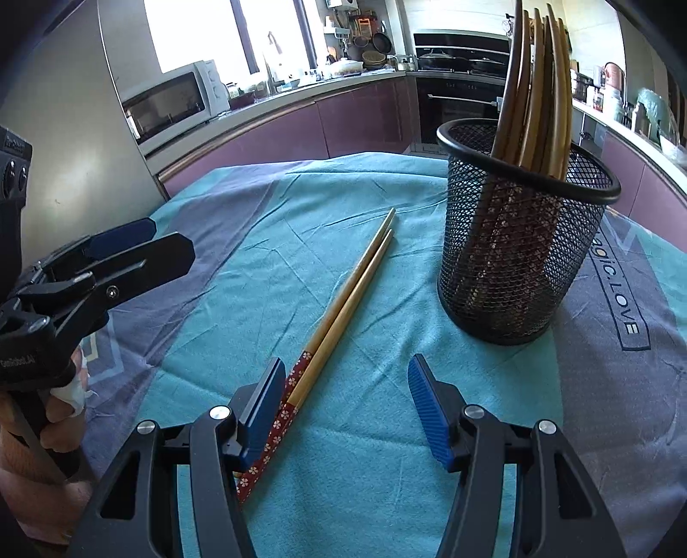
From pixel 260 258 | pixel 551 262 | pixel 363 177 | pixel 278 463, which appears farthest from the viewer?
pixel 363 177

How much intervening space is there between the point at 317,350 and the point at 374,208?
5.61 inches

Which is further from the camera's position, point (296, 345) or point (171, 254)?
point (296, 345)

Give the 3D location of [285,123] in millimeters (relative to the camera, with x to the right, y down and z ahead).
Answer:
(-209, -605, 759)

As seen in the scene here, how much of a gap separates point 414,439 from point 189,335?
6.28 inches

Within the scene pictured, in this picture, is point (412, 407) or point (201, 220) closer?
point (412, 407)

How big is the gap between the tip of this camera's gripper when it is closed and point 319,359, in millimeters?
16

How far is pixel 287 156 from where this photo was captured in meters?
0.83

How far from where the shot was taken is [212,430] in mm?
63

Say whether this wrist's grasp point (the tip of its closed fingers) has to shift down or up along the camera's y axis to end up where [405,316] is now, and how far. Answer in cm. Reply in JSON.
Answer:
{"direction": "up", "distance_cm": 2.6}

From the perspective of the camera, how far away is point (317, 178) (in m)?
0.26

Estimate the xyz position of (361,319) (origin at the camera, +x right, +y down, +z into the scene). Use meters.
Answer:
(0.009, 0.013, 0.151)

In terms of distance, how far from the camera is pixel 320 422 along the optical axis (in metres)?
0.12

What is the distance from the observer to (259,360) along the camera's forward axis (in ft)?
0.47

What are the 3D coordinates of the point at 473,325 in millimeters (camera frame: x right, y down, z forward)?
(68, 15, 128)

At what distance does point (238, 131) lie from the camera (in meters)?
0.61

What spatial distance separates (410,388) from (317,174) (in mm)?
242

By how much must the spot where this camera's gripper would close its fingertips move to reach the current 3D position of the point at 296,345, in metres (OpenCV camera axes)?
(-0.029, -0.009, 0.018)

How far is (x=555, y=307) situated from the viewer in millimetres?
108

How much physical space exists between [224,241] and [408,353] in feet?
0.67

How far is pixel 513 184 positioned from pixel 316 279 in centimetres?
13.6

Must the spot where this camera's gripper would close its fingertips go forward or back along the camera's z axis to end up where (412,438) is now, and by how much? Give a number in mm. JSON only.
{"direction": "back", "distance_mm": 25}

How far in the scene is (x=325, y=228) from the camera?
21.6 centimetres

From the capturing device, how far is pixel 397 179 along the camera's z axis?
9.40 inches

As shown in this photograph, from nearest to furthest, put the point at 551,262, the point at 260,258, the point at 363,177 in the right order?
the point at 551,262
the point at 260,258
the point at 363,177

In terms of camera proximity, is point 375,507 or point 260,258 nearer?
point 375,507

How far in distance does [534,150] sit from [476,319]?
3.75 inches
